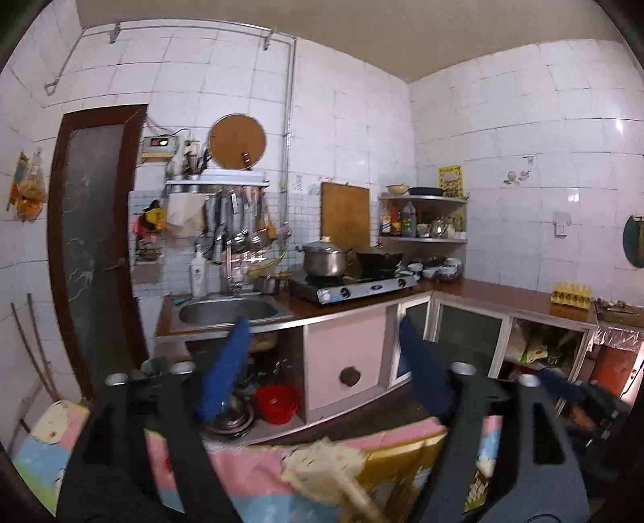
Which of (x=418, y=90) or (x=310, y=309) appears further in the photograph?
(x=418, y=90)

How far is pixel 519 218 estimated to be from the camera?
1.36 m

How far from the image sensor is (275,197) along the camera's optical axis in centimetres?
148.8

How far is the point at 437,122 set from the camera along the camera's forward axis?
1.88 metres

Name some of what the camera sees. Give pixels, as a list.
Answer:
- yellow holder (402, 470)
- blurred pale wooden stick (354, 489)

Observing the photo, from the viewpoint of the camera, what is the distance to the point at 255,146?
1.37 metres

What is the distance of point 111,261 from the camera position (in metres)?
1.01

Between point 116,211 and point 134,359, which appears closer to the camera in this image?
point 116,211

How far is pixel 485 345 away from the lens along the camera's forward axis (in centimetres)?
113.3

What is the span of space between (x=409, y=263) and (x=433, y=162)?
0.95m

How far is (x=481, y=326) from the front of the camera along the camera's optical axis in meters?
1.16

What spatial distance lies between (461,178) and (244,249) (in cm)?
175.1

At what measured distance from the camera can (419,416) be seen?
1.16m

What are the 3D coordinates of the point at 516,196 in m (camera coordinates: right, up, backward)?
(1.416, 0.436, -1.364)

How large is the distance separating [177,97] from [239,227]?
931mm

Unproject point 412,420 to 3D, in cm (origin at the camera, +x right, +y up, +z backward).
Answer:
(52.1, -94.5, -113.3)

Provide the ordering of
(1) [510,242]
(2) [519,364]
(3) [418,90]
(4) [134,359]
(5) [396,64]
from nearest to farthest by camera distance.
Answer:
(2) [519,364], (4) [134,359], (1) [510,242], (5) [396,64], (3) [418,90]

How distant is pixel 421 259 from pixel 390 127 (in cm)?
122.5
